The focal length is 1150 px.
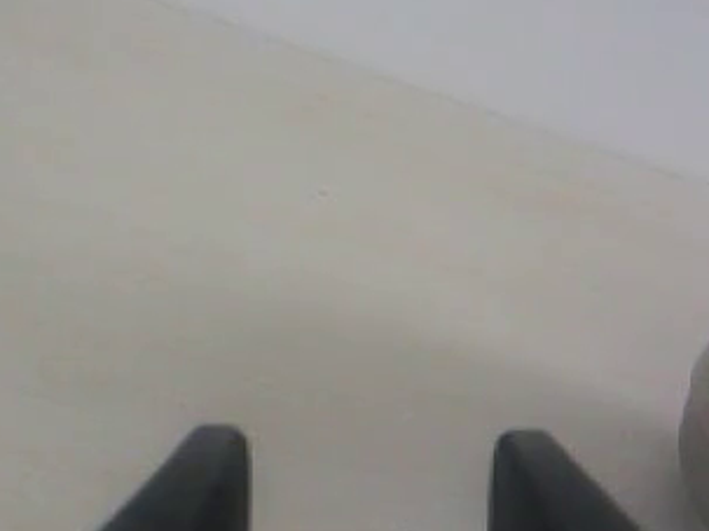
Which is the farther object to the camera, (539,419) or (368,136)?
(368,136)

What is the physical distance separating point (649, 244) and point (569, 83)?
12.3cm

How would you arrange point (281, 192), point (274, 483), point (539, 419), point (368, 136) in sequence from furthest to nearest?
point (368, 136) > point (281, 192) > point (539, 419) > point (274, 483)

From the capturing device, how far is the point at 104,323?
0.425 m

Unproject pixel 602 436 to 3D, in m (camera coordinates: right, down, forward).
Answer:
(0.102, 0.070, 0.470)

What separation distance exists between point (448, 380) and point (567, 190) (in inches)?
9.02

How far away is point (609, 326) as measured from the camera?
549 millimetres

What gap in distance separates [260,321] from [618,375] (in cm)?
16.8

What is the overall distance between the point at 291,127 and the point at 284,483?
0.260 m

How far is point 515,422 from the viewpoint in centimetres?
45.8

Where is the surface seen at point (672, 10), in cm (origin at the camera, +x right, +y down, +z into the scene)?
(18.8, -15.0, 67.2)

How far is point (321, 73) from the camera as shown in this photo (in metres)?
0.675

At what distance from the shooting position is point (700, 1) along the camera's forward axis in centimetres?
66.8

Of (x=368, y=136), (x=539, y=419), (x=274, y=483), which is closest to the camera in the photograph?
(x=274, y=483)

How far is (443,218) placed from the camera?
0.584 metres

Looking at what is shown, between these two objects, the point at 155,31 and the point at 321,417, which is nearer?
the point at 321,417

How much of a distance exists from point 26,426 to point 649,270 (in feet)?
1.177

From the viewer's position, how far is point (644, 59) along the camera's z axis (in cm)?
69.2

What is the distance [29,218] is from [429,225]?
20.0 cm

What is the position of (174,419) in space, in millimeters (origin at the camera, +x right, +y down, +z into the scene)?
(-61, 53, 396)

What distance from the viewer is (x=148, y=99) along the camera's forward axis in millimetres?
577

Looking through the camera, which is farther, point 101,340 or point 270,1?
point 270,1

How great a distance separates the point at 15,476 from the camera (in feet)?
1.162
